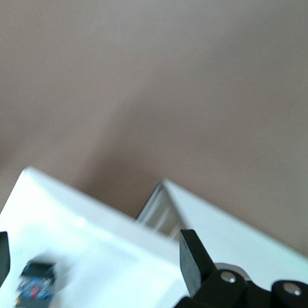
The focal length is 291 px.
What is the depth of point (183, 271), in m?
0.140
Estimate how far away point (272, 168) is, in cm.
53.3
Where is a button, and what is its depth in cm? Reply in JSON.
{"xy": [37, 281], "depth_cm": 31.8}
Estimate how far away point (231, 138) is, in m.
0.521
